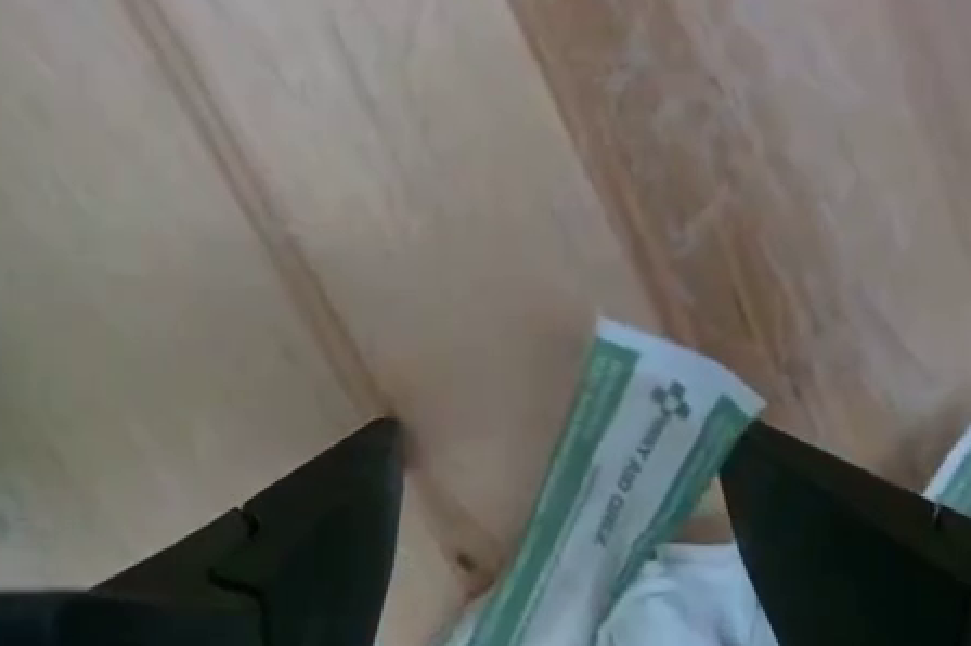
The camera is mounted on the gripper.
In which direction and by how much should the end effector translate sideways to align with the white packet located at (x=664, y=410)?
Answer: Right 0.013 m.
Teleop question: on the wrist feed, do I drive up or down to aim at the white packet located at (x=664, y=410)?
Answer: Up.
